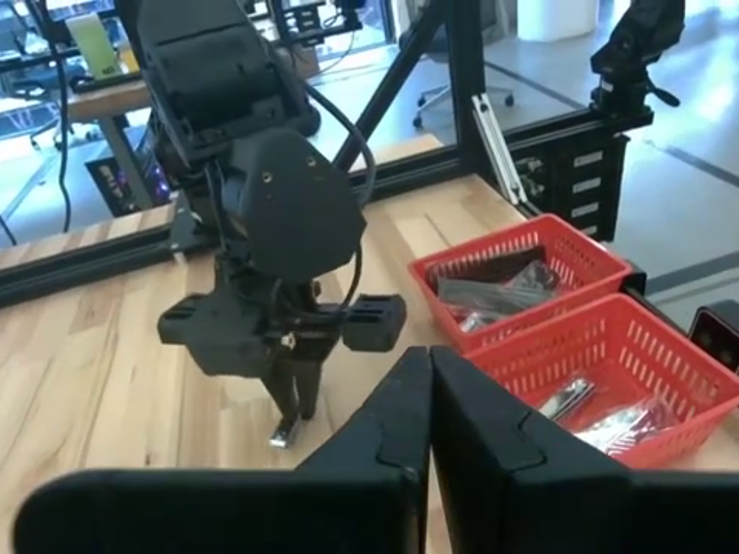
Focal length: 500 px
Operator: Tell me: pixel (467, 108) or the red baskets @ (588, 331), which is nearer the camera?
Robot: the red baskets @ (588, 331)
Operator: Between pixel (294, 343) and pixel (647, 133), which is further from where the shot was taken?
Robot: pixel (647, 133)
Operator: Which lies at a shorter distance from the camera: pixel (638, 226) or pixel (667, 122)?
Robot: pixel (638, 226)
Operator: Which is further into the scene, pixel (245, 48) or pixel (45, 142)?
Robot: pixel (45, 142)
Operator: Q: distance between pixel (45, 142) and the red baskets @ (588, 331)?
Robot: about 15.8 feet
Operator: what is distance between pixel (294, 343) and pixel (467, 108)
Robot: about 1.4 feet
